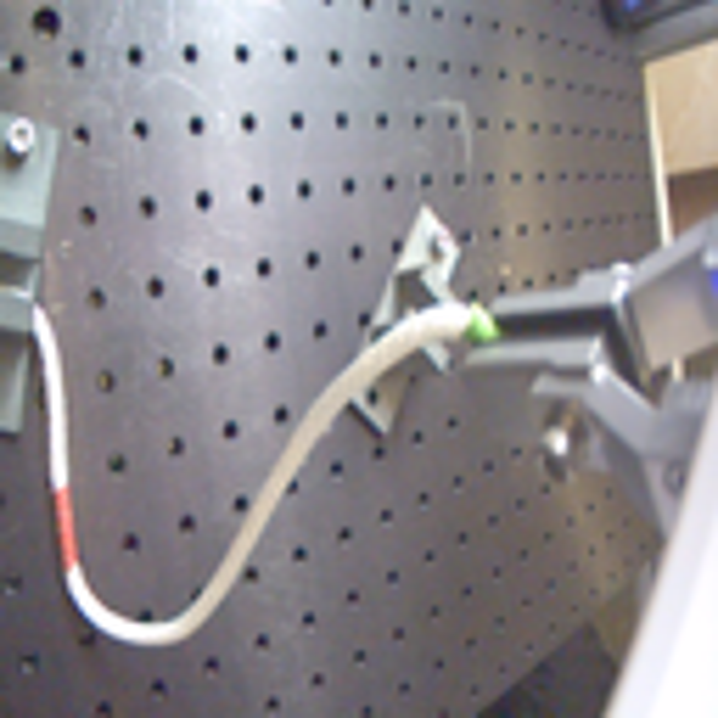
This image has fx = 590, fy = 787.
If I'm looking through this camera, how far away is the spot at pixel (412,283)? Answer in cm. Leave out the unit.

28.1

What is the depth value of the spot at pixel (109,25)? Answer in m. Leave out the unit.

0.212

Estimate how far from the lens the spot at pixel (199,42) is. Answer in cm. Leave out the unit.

23.5

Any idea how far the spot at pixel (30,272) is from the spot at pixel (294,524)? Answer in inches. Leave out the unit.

5.5

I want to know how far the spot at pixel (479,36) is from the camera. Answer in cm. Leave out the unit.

33.2

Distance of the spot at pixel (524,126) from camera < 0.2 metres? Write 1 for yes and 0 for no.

0

